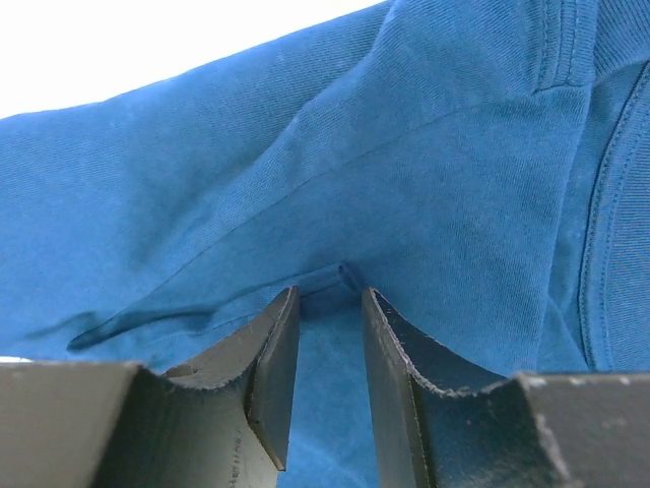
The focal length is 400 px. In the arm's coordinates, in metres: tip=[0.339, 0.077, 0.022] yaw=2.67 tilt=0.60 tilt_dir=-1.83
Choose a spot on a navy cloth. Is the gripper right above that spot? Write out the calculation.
Navy cloth: pixel (443, 155)
Spot straight below the gripper: (330, 295)
Error right in the image: about 0.037 m
Error up in the image: about 0.053 m
Image right, in the arm's axes = (cos(yaw), sin(yaw)) = (cos(2.67), sin(2.67)) = (-0.891, 0.454)
Image up, in the arm's axes = (-sin(yaw), cos(yaw)) = (-0.454, -0.891)
Move = error right * image right + error up * image up = 0.037 * (-0.891, 0.454) + 0.053 * (-0.454, -0.891) = (-0.057, -0.030) m
New position = tip + move = (0.339, 0.077) + (-0.057, -0.030) = (0.282, 0.047) m
Length of the move = sqrt((-0.057)^2 + (-0.030)^2) = 0.064 m
Lined up (within 0.02 m)? 0.064 >= 0.02, so no
